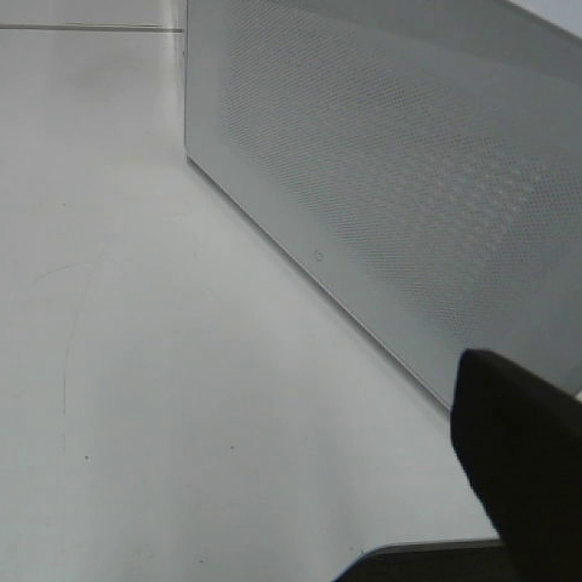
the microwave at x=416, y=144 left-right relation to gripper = right
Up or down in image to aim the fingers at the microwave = up
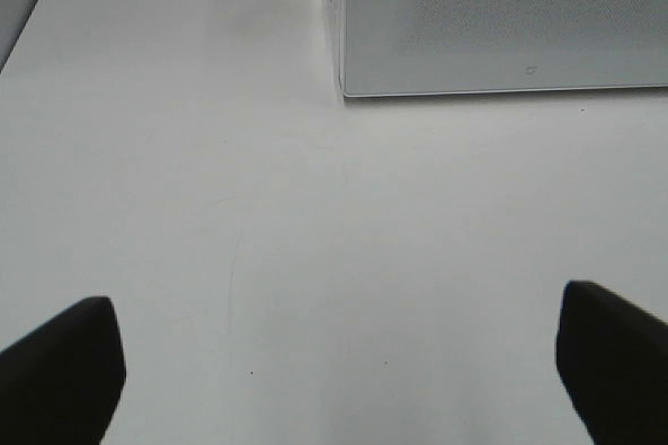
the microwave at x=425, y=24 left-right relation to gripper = right
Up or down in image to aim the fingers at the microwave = up
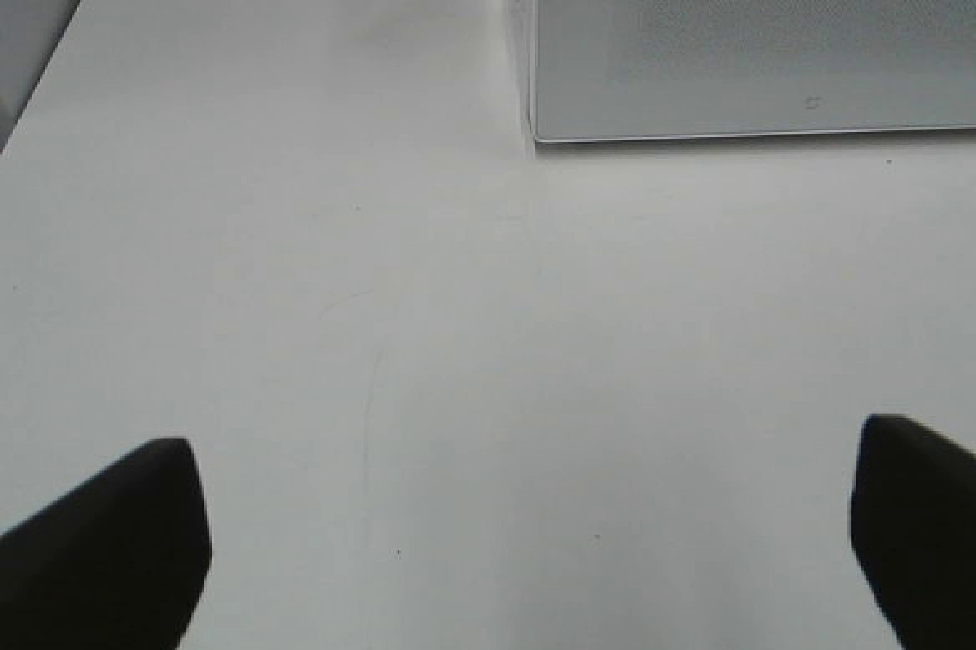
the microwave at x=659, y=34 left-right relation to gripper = right
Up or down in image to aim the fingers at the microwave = up
